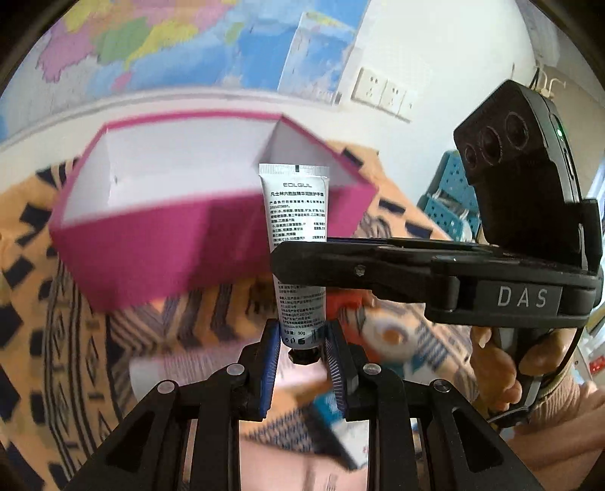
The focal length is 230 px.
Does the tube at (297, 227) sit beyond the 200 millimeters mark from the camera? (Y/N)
N
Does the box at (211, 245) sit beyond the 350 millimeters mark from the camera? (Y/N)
N
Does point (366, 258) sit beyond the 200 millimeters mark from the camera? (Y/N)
N
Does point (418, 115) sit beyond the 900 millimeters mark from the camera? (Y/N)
N
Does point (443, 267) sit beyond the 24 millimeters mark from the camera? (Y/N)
Y
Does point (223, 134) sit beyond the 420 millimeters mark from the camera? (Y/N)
N
